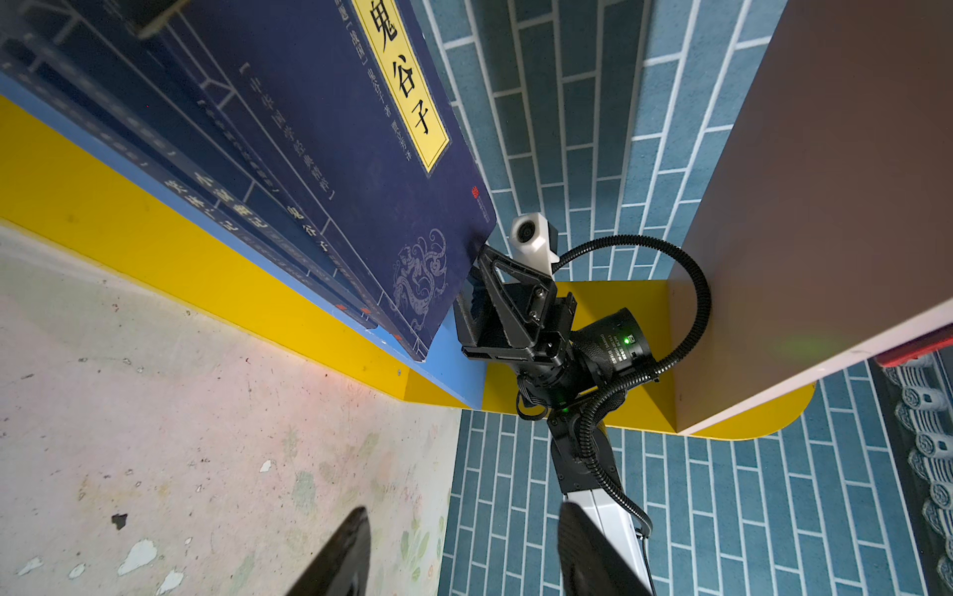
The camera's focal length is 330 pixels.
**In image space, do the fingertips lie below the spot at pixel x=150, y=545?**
no

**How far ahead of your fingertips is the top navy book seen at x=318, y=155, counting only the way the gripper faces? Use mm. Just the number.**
84

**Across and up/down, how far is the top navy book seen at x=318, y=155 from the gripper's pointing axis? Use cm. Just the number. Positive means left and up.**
(5.8, 8.2)

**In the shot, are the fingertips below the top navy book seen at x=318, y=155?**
yes

